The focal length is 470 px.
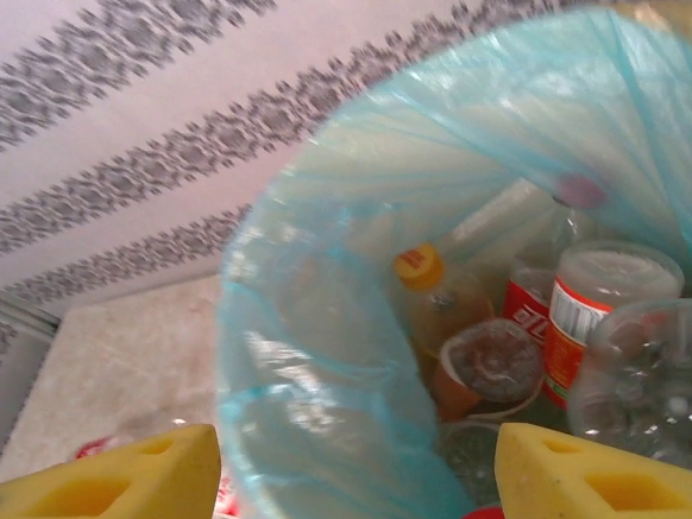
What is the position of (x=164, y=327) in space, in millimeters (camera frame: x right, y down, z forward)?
(-283, 106, 731)

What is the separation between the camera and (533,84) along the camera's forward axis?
0.248 m

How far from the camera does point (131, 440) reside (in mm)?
633

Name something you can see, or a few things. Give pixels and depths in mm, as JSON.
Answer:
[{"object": "piled bottles", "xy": [568, 324], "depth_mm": 242}]

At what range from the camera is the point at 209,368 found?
635mm

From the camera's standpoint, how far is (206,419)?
23.25 inches

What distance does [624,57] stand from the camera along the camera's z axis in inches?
8.53

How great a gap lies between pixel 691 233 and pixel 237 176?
1.529ft

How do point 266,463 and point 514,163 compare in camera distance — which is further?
point 514,163

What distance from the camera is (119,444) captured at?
63.7 centimetres

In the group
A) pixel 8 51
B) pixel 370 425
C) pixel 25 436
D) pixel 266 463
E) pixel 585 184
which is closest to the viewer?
pixel 266 463

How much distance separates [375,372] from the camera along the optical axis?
215 mm

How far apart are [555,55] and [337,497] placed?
0.228 m

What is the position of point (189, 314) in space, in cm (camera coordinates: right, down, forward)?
(-24.0, 8.4, 71.9)

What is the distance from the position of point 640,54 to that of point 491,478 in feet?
0.732

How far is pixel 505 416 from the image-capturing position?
260 mm

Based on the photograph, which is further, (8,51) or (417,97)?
(8,51)
